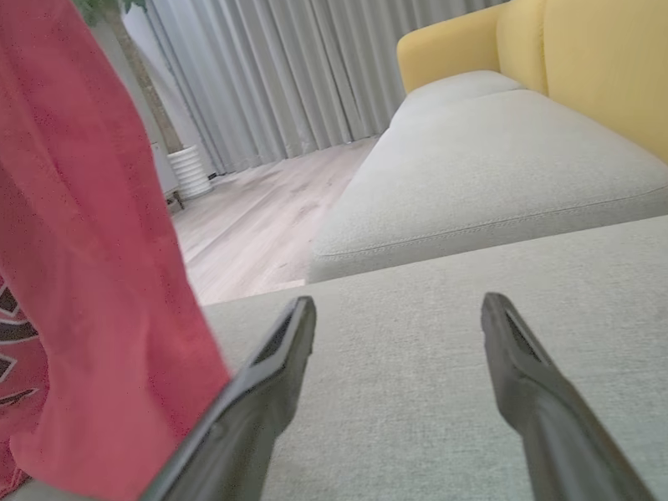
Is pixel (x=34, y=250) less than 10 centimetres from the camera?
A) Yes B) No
B
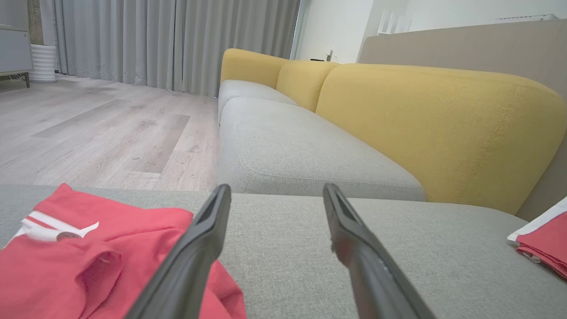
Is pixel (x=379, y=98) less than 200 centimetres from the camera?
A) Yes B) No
A
